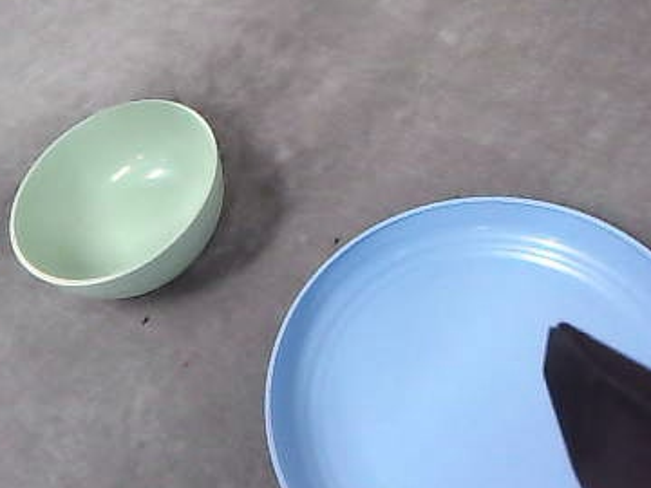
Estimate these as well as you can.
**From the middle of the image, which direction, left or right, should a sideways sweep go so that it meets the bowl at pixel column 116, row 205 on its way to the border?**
left

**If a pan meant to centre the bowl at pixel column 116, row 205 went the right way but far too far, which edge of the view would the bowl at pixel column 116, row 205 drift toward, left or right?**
right

